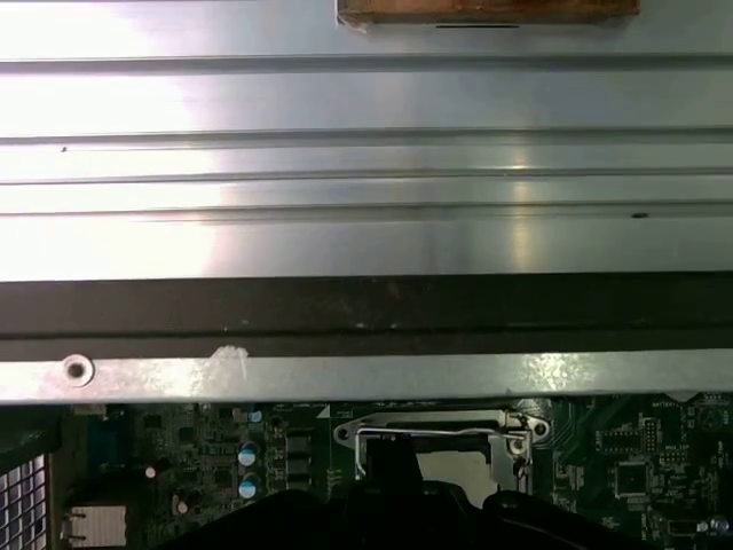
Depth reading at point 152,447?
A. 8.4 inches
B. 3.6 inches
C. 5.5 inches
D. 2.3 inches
A
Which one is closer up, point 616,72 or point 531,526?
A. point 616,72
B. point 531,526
B
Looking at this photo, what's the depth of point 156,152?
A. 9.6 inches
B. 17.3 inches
A
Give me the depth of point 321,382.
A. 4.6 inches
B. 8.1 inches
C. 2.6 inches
C
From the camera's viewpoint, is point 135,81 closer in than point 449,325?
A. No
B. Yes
A
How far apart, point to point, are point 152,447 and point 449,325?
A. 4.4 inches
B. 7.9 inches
B
